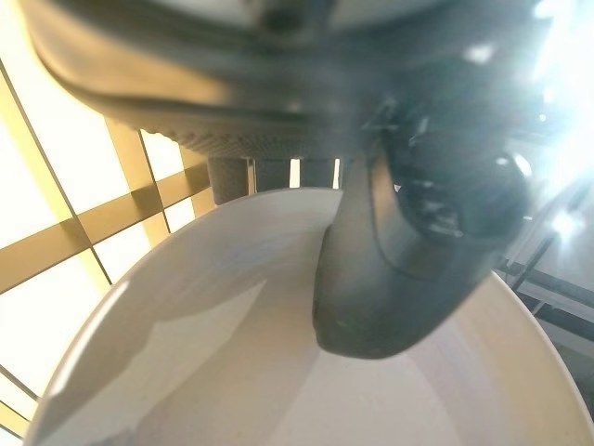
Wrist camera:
* **camera range to the point at (88,48):** 6.1cm.
* **camera depth of the point at (333,360):** 9.2cm.
* **the point at (88,48) / the point at (283,132) distance:** 4.5cm.
* **depth reading for the point at (64,414):** 6.4cm.
* **the point at (64,414) to the point at (333,360) straight line:** 6.9cm.
* **camera-to-point at (452,62) distance:** 6.2cm.
